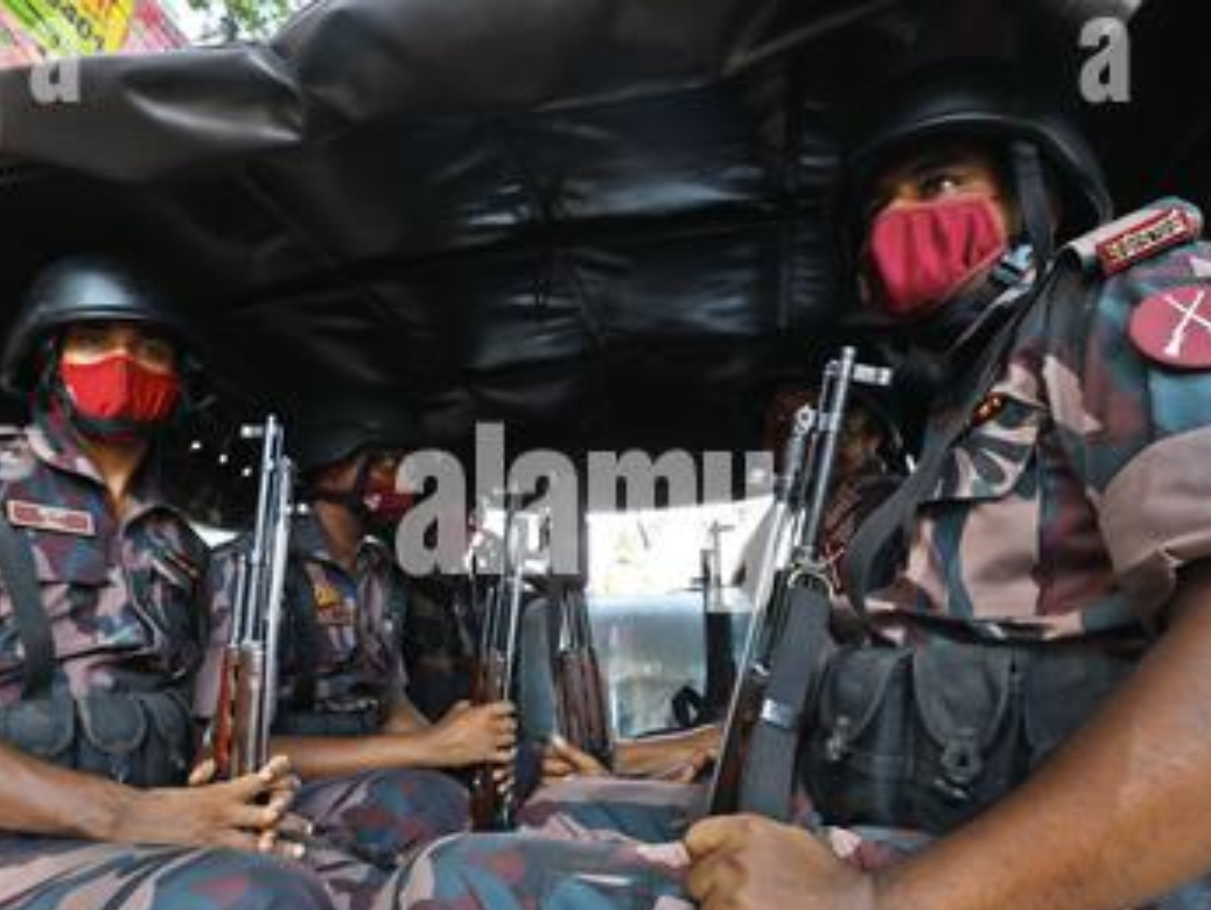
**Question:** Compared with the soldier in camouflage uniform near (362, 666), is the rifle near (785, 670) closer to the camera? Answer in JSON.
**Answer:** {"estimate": true}

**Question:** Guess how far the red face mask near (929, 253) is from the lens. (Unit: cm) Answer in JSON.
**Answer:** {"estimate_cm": 100.0}

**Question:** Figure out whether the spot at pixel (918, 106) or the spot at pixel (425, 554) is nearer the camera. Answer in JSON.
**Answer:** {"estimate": "spot at pixel (918, 106)"}

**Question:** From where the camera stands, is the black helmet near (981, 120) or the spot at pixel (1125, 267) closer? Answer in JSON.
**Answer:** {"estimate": "spot at pixel (1125, 267)"}

